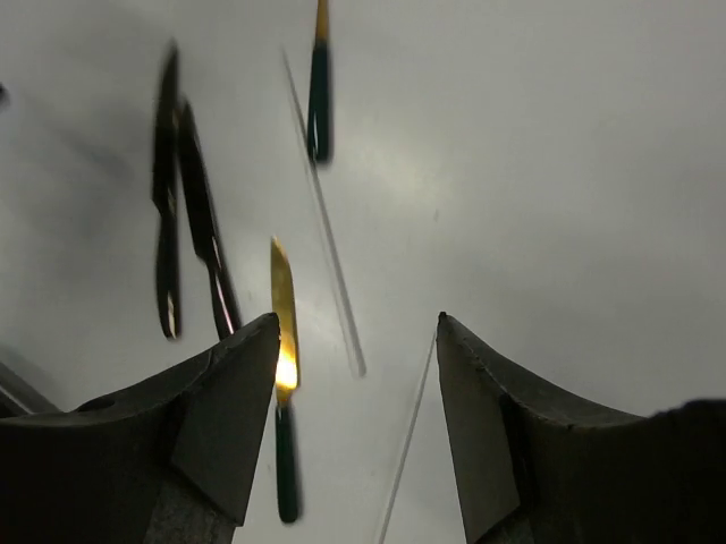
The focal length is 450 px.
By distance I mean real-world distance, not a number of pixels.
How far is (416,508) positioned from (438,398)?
3.01 inches

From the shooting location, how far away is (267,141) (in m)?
0.323

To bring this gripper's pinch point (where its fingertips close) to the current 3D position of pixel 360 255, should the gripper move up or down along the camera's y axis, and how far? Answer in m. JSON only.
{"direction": "up", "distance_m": 0.028}

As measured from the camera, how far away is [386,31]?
12.08 inches

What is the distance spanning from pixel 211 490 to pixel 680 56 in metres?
0.336

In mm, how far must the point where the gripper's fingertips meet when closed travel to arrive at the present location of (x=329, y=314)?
166

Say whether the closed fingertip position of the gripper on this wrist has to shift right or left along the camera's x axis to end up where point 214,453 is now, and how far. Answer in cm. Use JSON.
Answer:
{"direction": "left", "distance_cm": 2.7}

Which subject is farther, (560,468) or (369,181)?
(369,181)

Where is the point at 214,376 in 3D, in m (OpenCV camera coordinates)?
(-0.032, 0.022, 0.092)

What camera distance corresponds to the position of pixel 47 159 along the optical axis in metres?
0.360

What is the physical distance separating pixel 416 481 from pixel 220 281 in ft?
0.645

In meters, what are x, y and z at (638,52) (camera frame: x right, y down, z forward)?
(0.166, -0.136, 0.276)

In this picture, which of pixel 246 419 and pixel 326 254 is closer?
pixel 246 419

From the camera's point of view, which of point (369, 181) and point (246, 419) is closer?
point (246, 419)

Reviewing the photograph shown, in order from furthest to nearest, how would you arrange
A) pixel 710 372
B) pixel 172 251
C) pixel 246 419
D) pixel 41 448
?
1. pixel 172 251
2. pixel 710 372
3. pixel 246 419
4. pixel 41 448

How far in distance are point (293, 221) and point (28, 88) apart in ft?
0.849

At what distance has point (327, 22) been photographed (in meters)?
0.314

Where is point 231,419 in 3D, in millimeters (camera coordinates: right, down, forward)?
(-32, 34, 100)

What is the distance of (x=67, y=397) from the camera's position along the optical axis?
0.352 m

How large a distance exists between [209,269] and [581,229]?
10.19 inches

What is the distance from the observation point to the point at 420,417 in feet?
0.984

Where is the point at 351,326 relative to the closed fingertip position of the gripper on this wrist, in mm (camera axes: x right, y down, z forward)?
(-9, 21, 161)

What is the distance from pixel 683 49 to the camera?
10.66 inches

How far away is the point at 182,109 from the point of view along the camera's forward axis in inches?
13.26

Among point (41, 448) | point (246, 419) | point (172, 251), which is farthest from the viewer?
point (172, 251)

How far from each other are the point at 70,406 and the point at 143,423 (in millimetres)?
365

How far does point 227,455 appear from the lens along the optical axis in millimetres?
97
